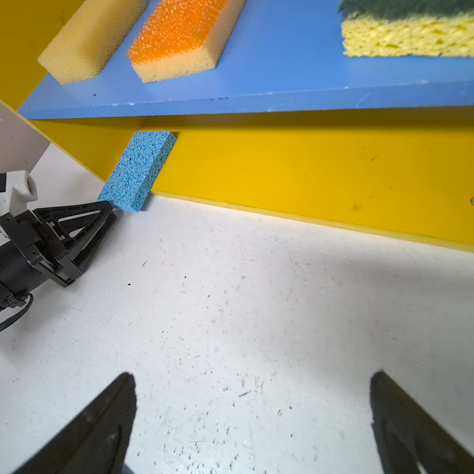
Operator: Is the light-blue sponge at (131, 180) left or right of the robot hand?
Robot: left
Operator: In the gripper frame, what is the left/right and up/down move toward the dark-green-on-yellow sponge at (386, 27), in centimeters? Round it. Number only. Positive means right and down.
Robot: (+6, -11)
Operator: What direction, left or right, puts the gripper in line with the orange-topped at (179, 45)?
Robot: left
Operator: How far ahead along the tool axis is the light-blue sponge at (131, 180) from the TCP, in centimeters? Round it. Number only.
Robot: 30
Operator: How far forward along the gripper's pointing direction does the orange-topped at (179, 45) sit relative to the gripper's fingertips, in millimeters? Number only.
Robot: 147
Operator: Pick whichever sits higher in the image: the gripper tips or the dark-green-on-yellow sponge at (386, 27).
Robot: the dark-green-on-yellow sponge at (386, 27)
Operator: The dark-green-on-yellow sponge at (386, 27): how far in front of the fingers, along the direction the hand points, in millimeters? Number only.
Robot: 78
